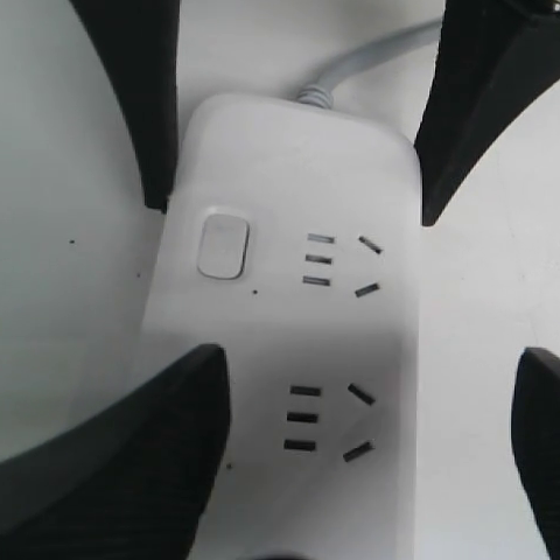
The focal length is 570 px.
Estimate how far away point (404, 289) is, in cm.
15.7
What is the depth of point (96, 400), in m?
0.155
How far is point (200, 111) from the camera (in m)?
0.163
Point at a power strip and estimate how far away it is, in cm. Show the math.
Location: (287, 263)
Edge pixels: (142, 325), (416, 331)
Apparent size = sqrt((416 - 142)^2 + (331 - 325)^2) = 274 px
Actual size ≈ 6.9 cm
Distance = focal length * actual size / apparent size = 570 * 6.9 / 274 = 14.4 cm
